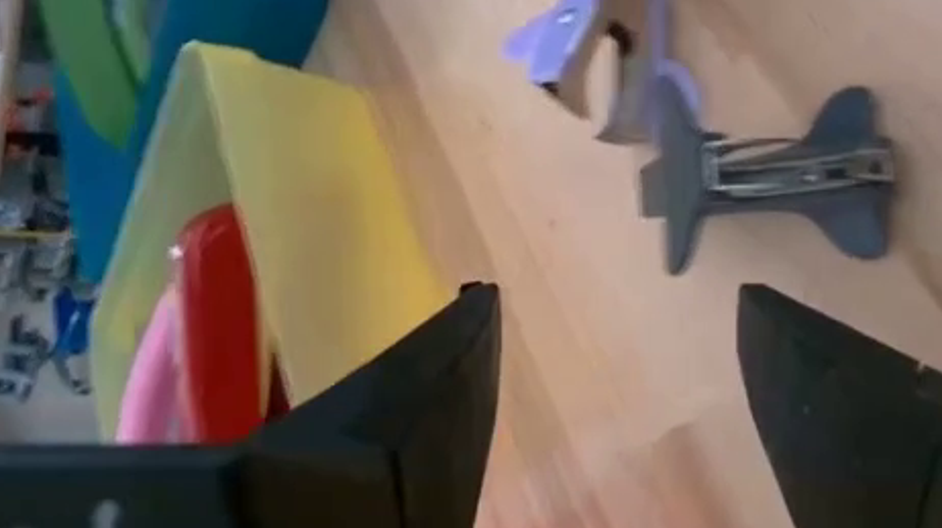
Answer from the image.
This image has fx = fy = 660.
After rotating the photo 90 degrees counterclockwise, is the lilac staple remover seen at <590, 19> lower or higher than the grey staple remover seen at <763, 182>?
lower
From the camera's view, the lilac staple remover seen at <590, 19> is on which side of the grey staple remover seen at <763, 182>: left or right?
left
